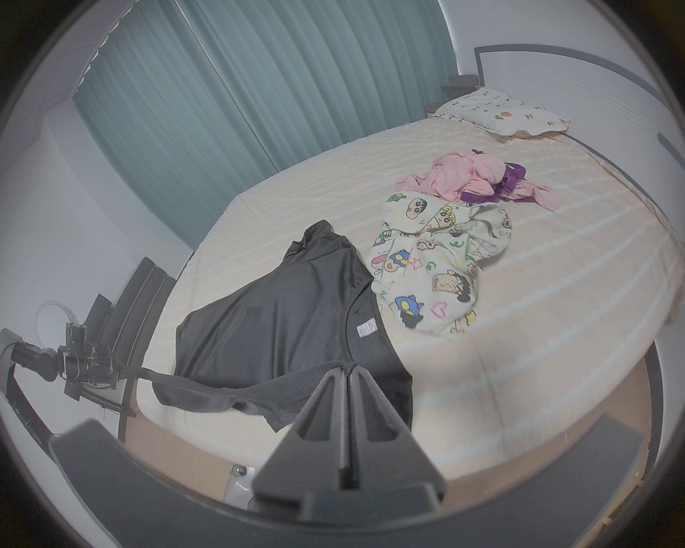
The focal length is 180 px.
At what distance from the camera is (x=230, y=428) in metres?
0.242

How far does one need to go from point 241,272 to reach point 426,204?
52.6 cm

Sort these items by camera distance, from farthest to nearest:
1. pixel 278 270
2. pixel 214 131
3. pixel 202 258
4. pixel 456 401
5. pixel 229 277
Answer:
pixel 214 131
pixel 202 258
pixel 229 277
pixel 278 270
pixel 456 401

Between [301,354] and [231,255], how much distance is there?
1.741 feet

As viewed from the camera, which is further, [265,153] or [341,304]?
[265,153]

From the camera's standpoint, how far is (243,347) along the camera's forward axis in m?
0.344

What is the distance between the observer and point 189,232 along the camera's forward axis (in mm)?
1894

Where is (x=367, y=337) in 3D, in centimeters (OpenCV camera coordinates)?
(3.9, 9.7, 27.5)

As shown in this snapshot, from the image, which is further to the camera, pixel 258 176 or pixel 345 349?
pixel 258 176

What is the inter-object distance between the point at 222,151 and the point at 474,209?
1.893 meters

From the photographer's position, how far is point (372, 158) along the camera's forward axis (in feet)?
2.338

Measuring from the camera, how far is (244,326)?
37.8cm

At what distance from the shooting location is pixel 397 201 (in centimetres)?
35.5

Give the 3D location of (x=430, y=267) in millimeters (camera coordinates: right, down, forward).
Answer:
(126, -11, 248)

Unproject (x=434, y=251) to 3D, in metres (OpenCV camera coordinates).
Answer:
(0.135, -0.033, 0.255)

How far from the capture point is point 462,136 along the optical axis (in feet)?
1.917

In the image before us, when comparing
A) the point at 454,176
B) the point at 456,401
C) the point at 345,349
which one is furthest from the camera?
the point at 454,176

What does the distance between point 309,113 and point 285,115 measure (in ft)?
0.627

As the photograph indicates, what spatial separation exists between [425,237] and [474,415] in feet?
0.896

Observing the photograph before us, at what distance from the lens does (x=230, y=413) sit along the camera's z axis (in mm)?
255

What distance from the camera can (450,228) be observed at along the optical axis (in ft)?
0.928

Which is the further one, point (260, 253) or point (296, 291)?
point (260, 253)

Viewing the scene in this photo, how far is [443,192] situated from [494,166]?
0.451 ft
